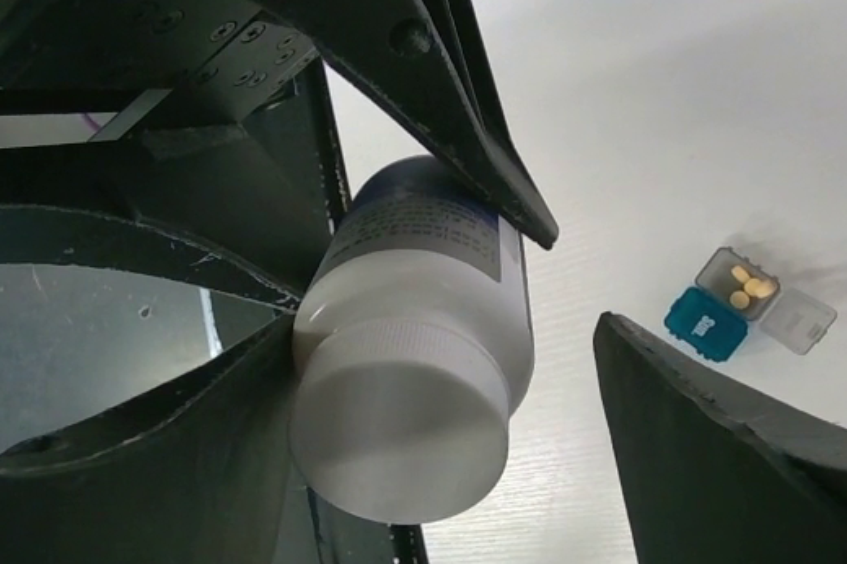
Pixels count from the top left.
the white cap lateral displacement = left: 0.8 centimeters
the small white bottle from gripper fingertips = 4.1 centimeters
